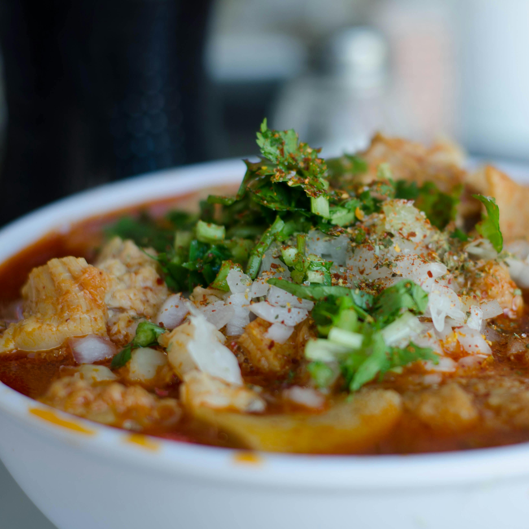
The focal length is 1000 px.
What's your best estimate of how long the chunk of tripe at x=315, y=427 is, in inches?
=> 1.7
